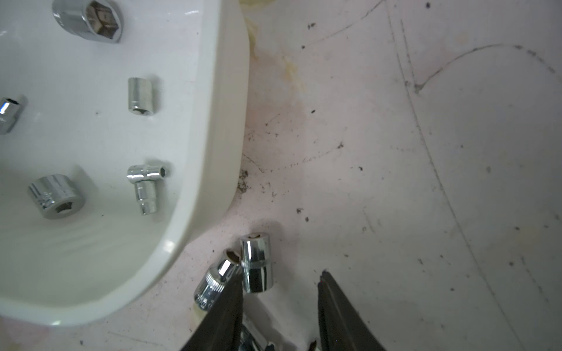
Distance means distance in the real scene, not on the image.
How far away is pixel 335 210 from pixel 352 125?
0.047 meters

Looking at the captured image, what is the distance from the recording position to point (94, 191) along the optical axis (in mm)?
135

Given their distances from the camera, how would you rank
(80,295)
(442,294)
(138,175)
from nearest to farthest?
(80,295) < (442,294) < (138,175)

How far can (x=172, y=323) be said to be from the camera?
0.408 feet

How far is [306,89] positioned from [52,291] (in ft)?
0.451

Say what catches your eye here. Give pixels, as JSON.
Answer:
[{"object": "storage box", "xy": [224, 121]}]

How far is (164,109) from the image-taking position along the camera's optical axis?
0.428ft

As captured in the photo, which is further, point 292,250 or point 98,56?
point 98,56

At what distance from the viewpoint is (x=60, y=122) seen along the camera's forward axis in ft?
0.471

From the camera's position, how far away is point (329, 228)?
0.113 m

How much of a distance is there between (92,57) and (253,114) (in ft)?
0.422

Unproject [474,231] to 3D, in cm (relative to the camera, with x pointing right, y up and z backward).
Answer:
(10.1, -2.9, -10.2)

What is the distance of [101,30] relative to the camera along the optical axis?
5.11 inches

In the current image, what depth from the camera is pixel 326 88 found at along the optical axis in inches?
4.65

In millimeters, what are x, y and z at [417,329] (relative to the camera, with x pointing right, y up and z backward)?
(73, -77, -103)

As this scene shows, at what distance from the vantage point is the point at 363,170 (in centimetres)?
11.2

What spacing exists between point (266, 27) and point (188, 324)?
182 millimetres

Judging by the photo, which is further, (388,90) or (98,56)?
(98,56)
